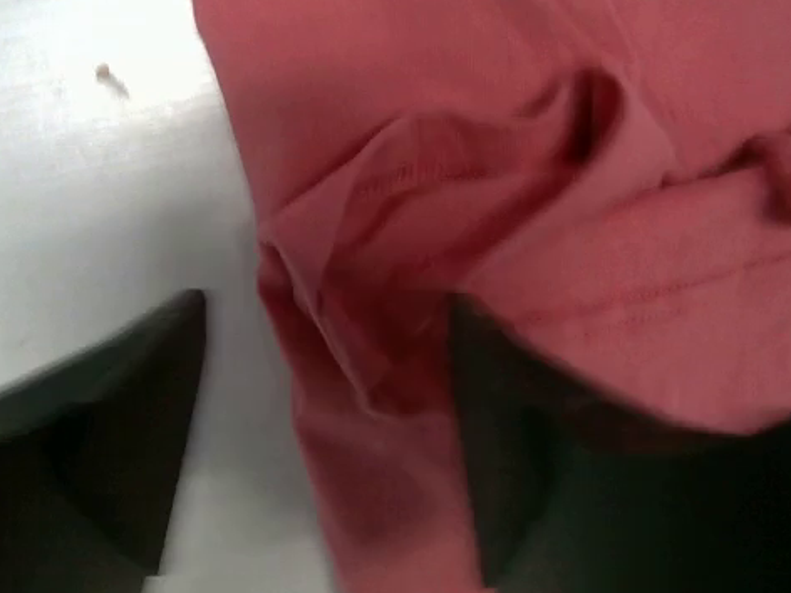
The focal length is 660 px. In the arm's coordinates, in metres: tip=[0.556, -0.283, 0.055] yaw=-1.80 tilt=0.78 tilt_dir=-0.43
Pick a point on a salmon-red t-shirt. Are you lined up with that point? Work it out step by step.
Salmon-red t-shirt: at (558, 74)
Where the gripper would land if lowered vertically: (309, 284)
Error right in the image ≈ 0.069 m
Error up in the image ≈ 0.055 m
Image right, in the arm's axes = (cos(yaw), sin(yaw)) = (cos(-1.80), sin(-1.80)) = (-0.227, -0.974)
Image up, in the arm's axes = (-sin(yaw), cos(yaw)) = (0.974, -0.227)
Move = error right × image right + error up × image up = 0.069 × (-0.227, -0.974) + 0.055 × (0.974, -0.227) = (0.038, -0.080) m
Target = tip + move = (0.556, -0.283) + (0.038, -0.080) = (0.594, -0.363) m
Distance to move = √(0.038² + (-0.080)²) = 0.089 m
Lined up (within 0.02 m)? 0.089 ≥ 0.02, so no
